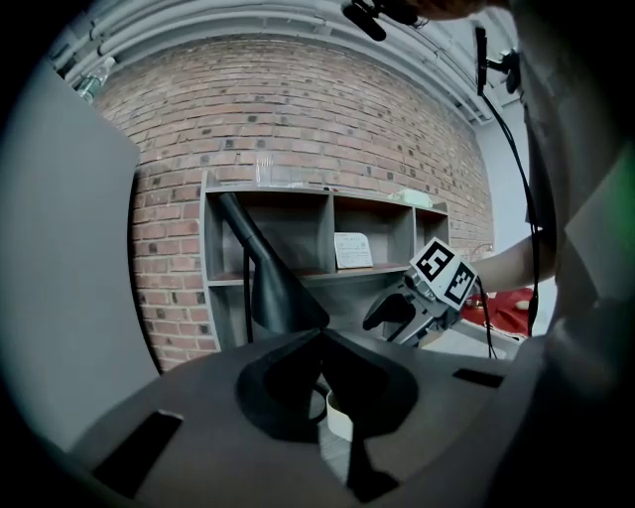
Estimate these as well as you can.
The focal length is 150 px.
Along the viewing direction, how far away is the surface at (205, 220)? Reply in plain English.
Close to 0.292 meters.

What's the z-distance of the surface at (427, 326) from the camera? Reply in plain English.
Roughly 0.182 meters.

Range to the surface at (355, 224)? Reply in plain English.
Depth: 0.539 meters.

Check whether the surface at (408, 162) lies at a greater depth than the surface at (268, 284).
yes

